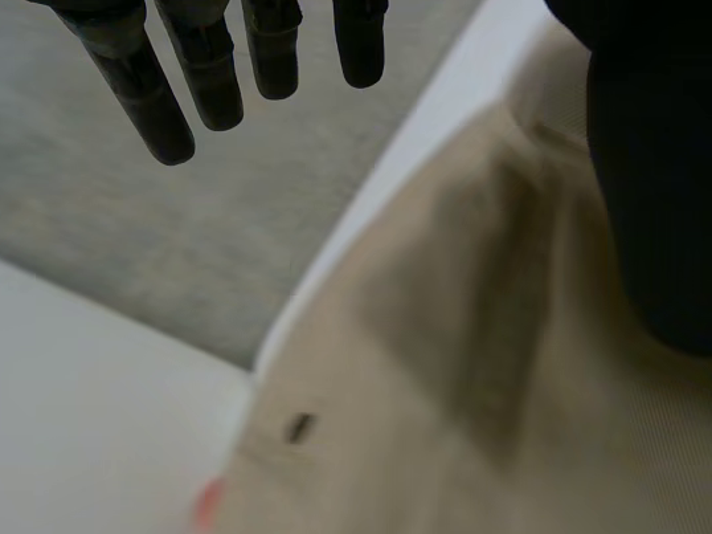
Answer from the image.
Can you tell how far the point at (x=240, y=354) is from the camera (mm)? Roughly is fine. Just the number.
599
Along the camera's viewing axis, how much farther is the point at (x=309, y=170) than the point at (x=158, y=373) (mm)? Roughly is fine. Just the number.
83
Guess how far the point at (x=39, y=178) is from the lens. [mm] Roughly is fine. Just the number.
493
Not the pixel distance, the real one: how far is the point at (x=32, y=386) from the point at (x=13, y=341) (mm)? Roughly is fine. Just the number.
54
